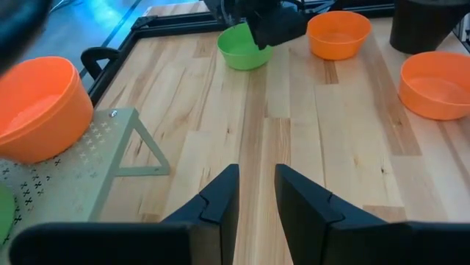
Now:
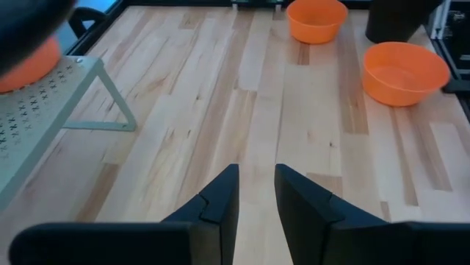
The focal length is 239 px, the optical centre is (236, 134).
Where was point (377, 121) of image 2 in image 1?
[427, 138]
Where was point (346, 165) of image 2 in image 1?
[405, 193]
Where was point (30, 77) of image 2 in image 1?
[68, 141]
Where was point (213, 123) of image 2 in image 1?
[250, 158]
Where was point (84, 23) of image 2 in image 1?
[98, 62]
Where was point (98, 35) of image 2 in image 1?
[114, 73]
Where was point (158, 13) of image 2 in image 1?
[171, 43]
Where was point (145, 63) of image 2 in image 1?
[166, 98]
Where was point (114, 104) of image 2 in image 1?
[143, 146]
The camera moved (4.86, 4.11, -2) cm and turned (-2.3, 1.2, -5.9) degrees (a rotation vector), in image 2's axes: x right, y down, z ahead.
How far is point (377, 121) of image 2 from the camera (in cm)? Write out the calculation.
Same point in image 1: (427, 138)
Lens distortion: small
With the camera's turn undone = (427, 138) rotated by (2.3, -1.2, 5.9) degrees = (418, 147)
Disparity in x = 418 - 377 = 41 px
Pixels from centre = 418 - 236 = 182 px
Depth = (focal length * move right - pixels from centre * move ahead) / disparity = (239 * 4.86 - 182 * (-2)) / 41 = (1161.54 - (-364)) / 41 = 1525.54 / 41 = 37.2 cm
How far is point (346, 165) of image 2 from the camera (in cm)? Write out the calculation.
Same point in image 1: (405, 193)
Lens distortion: small
With the camera's turn undone = (405, 193) rotated by (2.3, -1.2, 5.9) degrees = (390, 199)
Disparity in x = 390 - 346 = 44 px
Pixels from centre = 390 - 236 = 154 px
Depth = (focal length * move right - pixels from centre * move ahead) / disparity = (239 * 4.86 - 154 * (-2)) / 44 = (1161.54 - (-308)) / 44 = 1469.54 / 44 = 33.4 cm
